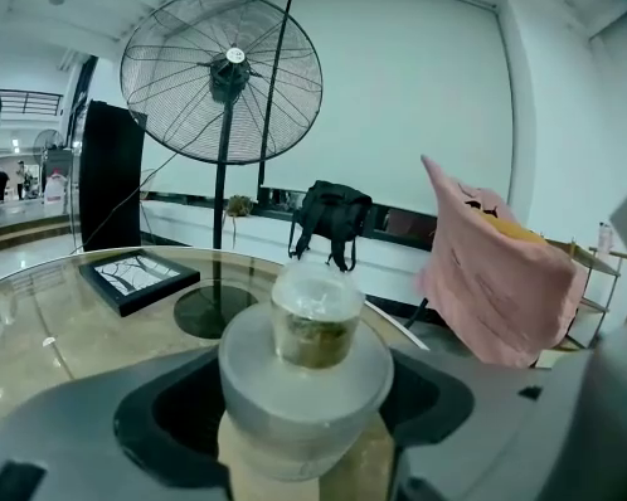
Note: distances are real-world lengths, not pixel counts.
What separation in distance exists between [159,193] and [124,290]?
2.44m

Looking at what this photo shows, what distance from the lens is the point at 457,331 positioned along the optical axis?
0.58 meters

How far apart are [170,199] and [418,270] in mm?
2491

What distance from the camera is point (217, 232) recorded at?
0.77m

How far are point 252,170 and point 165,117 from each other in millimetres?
992

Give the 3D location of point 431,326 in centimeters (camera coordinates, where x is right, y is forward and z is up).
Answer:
(78.5, 111.1, -50.3)

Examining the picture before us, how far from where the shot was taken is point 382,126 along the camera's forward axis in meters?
1.12

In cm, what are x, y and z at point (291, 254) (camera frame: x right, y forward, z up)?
(-14.2, 120.8, -2.9)

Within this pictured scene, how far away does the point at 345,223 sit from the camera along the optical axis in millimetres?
1082

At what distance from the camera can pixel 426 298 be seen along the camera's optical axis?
786mm

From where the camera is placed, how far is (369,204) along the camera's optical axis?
1.14 m

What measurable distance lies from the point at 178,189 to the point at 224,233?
0.91 meters

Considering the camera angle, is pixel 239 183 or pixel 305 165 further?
pixel 239 183

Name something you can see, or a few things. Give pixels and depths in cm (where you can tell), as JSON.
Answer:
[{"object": "black bag", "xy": [329, 214], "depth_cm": 109.5}, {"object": "tall floor fan", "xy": [222, 76]}]

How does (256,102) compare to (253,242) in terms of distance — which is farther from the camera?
(253,242)

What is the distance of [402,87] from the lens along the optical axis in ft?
3.34

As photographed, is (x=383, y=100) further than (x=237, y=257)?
Yes

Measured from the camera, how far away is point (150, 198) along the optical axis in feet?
5.98
